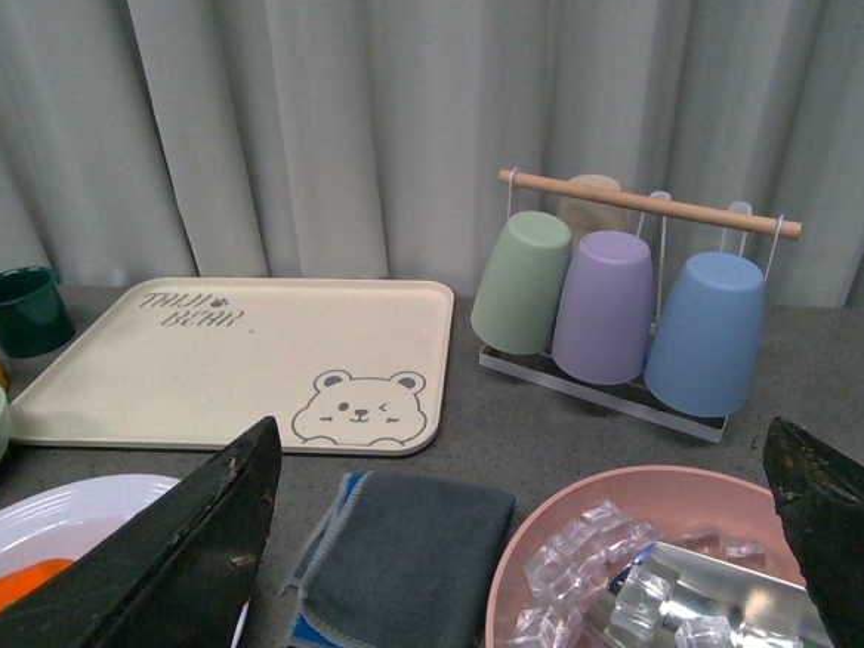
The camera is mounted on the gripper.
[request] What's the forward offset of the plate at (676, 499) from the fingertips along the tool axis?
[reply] 0.157 m
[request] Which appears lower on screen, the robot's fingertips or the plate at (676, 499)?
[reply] The plate at (676, 499)
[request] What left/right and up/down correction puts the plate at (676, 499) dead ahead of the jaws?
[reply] Right 0.114 m; down 0.196 m
